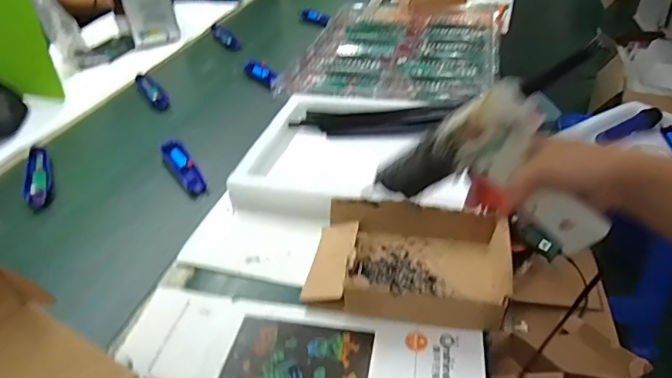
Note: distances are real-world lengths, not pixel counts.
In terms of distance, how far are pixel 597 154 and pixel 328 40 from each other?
0.806 meters

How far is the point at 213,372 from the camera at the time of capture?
0.459m

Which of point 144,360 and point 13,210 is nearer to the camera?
point 144,360

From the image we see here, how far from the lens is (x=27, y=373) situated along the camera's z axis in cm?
37.6

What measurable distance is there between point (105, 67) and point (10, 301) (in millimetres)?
831

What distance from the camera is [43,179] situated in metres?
0.717

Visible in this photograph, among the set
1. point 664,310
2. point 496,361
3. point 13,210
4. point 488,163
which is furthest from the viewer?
point 664,310

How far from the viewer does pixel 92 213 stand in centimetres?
69.6

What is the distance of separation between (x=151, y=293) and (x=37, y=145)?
0.426 m

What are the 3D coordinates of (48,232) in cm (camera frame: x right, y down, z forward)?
(-40.8, 6.2, 66.5)

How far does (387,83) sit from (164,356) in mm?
666

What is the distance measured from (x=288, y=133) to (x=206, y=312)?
347 mm

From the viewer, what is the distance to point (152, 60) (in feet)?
3.714

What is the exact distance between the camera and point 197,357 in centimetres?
47.3

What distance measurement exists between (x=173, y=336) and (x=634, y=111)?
112.6 centimetres

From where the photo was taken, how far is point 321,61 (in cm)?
102.0

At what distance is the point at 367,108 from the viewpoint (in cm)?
80.7

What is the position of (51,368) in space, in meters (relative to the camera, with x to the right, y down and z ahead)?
(-0.233, 0.148, 0.384)

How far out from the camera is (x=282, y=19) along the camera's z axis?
180.5 cm

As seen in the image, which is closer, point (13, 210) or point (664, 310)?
point (13, 210)

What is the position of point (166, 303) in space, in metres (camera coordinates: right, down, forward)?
(-0.193, 0.130, 0.532)

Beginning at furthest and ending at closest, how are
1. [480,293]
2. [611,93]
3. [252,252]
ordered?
[611,93] > [252,252] > [480,293]

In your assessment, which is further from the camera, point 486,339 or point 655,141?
point 655,141
